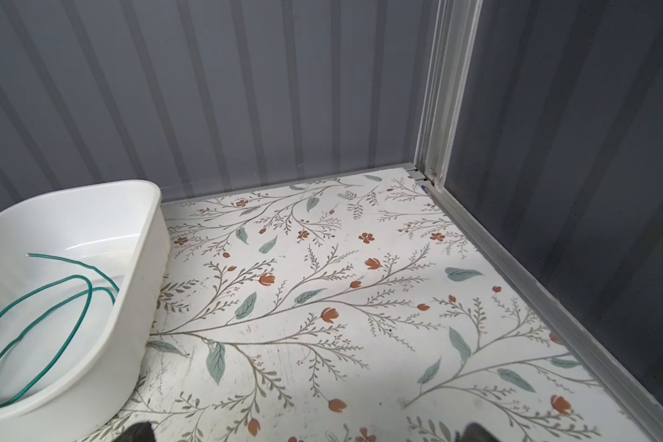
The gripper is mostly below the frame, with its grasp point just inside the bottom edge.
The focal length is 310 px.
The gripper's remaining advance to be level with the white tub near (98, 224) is 271 millimeters.
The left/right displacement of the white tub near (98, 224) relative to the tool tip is 229 millimeters left.
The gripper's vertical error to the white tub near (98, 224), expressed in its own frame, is 34 millimeters down.
